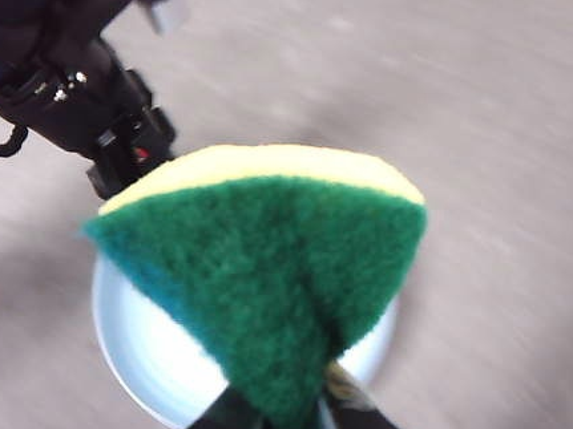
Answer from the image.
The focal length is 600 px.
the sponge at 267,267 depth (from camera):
9.5 centimeters
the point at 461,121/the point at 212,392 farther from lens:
The point at 461,121
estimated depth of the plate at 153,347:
44.9 centimeters
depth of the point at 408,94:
59.7 centimeters
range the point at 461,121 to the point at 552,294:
19.1 centimeters
